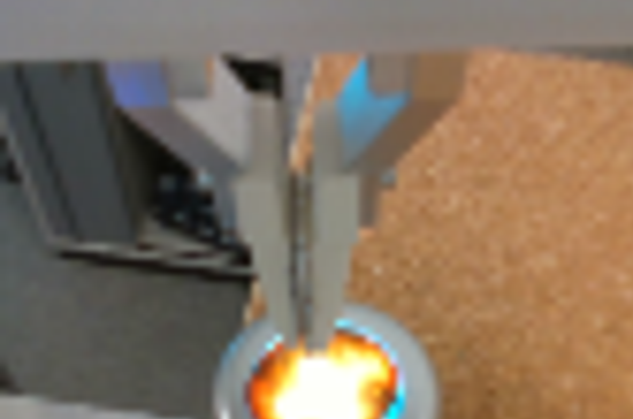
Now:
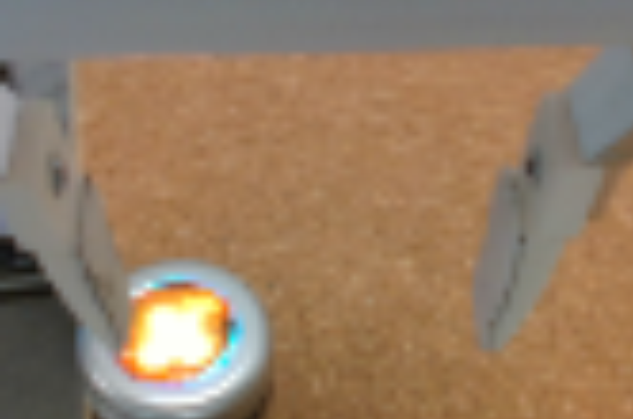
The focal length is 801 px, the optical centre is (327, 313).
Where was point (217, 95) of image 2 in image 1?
[464, 124]
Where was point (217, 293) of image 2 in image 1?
[388, 355]
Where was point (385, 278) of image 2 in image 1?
[605, 387]
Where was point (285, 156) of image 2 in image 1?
[523, 210]
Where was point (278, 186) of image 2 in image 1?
[503, 243]
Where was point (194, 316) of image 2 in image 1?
[354, 376]
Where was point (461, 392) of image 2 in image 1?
out of view
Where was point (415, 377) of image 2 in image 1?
out of view
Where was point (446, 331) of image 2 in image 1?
out of view
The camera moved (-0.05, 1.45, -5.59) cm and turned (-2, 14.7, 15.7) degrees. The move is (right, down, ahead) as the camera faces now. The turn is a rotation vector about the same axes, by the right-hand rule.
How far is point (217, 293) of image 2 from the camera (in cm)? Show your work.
Match in image 1: (388, 355)
Lens distortion: small
Without the rotation = (388, 355) rotated by (2, -14.7, -15.7) degrees = (189, 338)
Disparity in y = 338 - 293 = 45 px
Pixels from centre = 338 - 313 = 25 px
Depth = (focal length * move down - pixels from centre * move ahead) / disparity = (801 * 1.45 - 25 * (-5.59)) / 45 = (1161.45 - (-139.75)) / 45 = 1301.2 / 45 = 28.9 cm
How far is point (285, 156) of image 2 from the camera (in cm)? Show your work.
Match in image 1: (523, 210)
Lens distortion: small
Without the rotation = (523, 210) rotated by (2, -14.7, -15.7) degrees = (279, 164)
Disparity in y = 164 - 156 = 8 px, too small to triangulate
Depth: about 38.2 cm
